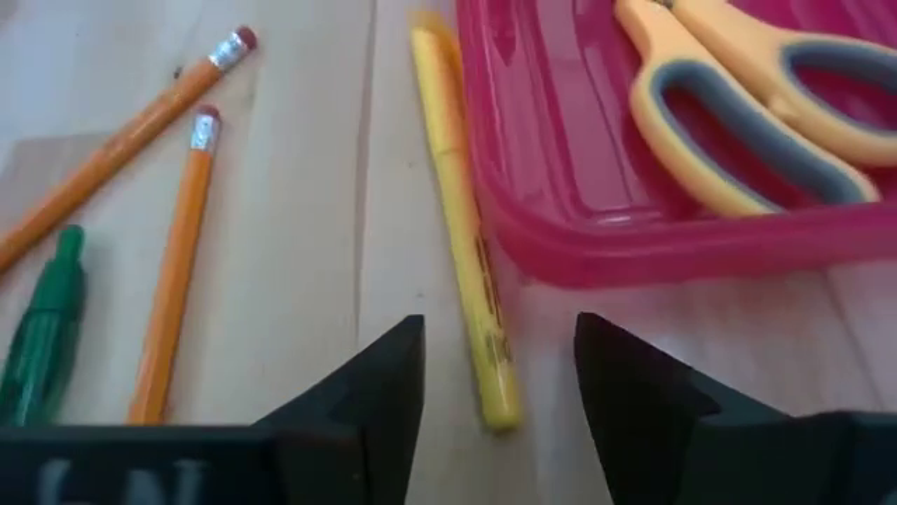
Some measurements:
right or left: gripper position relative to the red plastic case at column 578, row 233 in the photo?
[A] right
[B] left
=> [B]
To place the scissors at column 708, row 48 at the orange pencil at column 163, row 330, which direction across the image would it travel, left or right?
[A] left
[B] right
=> [A]
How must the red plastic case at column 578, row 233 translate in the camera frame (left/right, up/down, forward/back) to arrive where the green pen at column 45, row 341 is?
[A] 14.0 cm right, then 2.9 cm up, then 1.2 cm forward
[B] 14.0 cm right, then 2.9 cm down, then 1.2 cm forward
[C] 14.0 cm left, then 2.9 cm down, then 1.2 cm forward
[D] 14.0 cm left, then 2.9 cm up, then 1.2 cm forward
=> [C]
